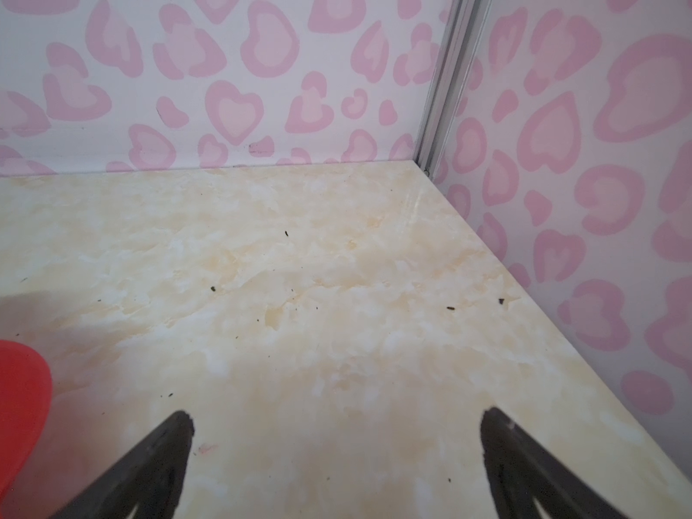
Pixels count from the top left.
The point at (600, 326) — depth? 290 mm
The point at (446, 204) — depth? 384 mm
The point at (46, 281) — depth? 232 mm
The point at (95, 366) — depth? 190 mm
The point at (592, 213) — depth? 289 mm
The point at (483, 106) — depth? 395 mm
